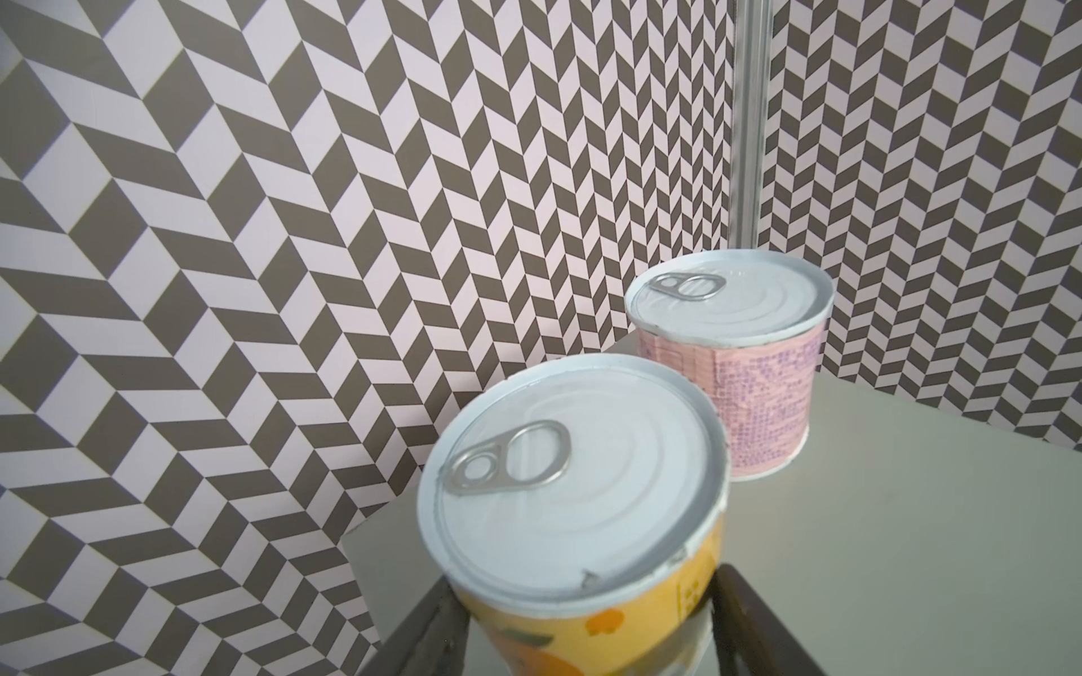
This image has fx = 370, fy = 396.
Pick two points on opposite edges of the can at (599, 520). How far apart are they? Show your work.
Physical span ≈ 7.3 cm
Edge pixels: (503, 382), (675, 630)
Span in the image = √((675 - 503)² + (630 - 382)²) = 302 px
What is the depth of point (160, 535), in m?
0.210
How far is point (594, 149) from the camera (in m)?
0.355
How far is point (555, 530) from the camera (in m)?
0.074
